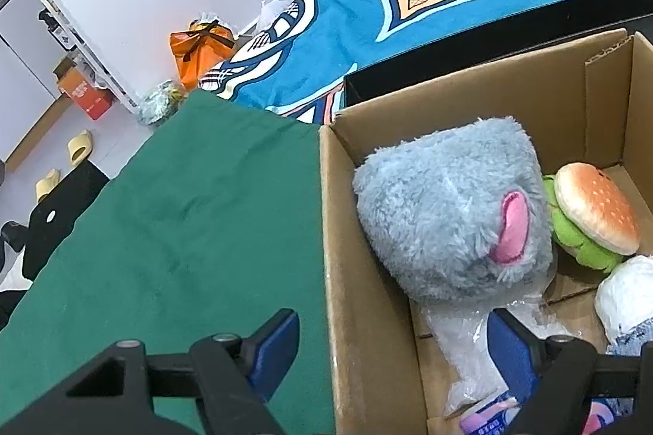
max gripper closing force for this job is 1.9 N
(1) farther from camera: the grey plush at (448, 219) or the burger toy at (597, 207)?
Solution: burger toy
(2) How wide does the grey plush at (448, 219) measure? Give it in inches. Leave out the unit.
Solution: 3
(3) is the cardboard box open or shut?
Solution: open
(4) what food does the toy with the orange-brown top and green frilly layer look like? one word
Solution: burger
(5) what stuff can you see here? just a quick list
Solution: cardboard box, grey plush, burger toy, green cloth, yellow slippers, orange bag
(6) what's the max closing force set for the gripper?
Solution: 1.9 N
